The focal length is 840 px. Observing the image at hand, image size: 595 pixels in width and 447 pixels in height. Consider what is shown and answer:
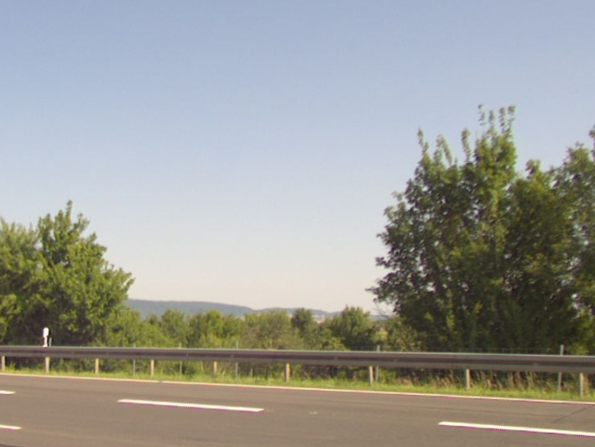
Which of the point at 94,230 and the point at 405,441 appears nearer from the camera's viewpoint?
the point at 405,441

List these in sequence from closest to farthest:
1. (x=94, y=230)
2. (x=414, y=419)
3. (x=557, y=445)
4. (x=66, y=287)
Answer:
1. (x=557, y=445)
2. (x=414, y=419)
3. (x=66, y=287)
4. (x=94, y=230)

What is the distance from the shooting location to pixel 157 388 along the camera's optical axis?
1750 cm

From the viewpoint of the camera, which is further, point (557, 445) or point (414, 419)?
point (414, 419)

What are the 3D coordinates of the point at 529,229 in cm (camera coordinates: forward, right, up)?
(2222, 543, -22)

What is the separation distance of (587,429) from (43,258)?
77.3 feet

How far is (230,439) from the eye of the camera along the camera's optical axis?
35.7 feet

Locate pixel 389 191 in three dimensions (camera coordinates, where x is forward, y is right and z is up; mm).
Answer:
(22906, 2241, 746)

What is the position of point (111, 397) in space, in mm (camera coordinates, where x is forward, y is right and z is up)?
(15583, -3540, -3234)

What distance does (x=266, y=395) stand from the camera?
16.1 m

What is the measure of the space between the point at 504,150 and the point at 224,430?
1234cm

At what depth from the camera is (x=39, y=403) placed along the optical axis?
577 inches

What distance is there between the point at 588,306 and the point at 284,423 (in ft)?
38.3

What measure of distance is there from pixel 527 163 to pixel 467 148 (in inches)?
67.6

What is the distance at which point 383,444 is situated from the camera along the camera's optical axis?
10.5 meters

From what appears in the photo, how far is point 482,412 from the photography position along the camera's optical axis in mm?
13568

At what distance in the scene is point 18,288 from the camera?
30.7 meters

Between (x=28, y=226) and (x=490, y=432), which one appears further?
(x=28, y=226)

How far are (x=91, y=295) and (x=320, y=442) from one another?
18.8m

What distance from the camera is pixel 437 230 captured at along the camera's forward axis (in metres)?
21.6

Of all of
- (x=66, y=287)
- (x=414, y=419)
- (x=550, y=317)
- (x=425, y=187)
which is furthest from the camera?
(x=66, y=287)

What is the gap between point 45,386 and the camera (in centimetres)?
1799

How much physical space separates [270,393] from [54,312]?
46.8 feet
